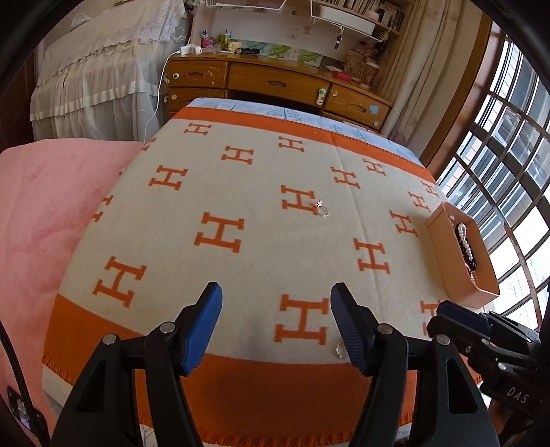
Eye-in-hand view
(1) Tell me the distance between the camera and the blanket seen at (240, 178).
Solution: 26.9 cm
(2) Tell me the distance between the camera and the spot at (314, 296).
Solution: 18.8 cm
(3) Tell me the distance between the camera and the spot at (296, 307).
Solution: 17.8 cm
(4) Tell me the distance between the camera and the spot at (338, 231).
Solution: 24.4 cm
